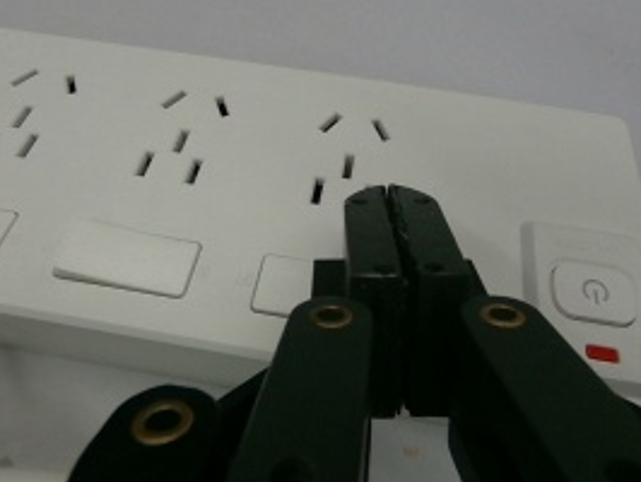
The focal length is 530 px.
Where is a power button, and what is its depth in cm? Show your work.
Position in the image: (591, 287)
Edges: (553, 287), (634, 299)
Span in pixels = √((634 − 553)² + (299 − 287)²) = 82 px
True span ≈ 1.7 cm
Distance from the camera = focal length × true span ÷ span in pixels = 530 × 1.7 ÷ 82 = 11.0 cm
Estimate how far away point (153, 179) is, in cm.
12.7
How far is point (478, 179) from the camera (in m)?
0.132
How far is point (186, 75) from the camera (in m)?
0.149
